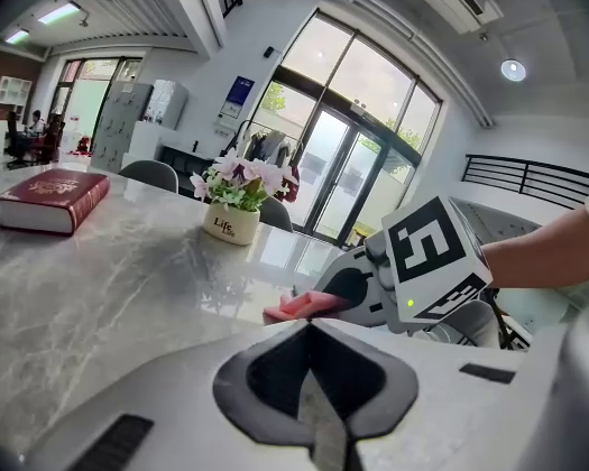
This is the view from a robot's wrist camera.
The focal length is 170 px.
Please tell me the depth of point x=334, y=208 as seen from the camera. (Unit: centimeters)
Its depth is about 337.9 centimeters.
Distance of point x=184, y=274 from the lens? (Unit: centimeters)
Close to 22.1 centimeters.
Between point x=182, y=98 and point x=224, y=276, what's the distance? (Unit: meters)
My estimate is 3.318 meters.
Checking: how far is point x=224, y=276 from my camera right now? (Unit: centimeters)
It's about 25.7 centimeters away.
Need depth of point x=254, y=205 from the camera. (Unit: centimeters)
37.1 centimeters, roughly.
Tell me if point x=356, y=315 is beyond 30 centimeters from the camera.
nope
